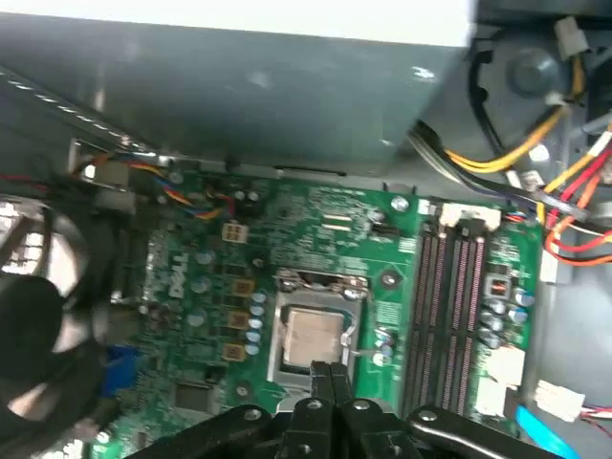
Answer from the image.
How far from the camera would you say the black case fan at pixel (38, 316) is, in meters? Approx. 0.132 m
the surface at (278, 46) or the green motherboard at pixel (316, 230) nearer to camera The surface at (278, 46)
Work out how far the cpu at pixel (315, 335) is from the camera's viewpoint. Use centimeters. Approx. 21.1 cm
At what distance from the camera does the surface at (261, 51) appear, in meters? Approx. 0.087 m
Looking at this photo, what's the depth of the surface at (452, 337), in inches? Approx. 8.1 in
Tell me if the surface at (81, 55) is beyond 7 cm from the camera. Yes
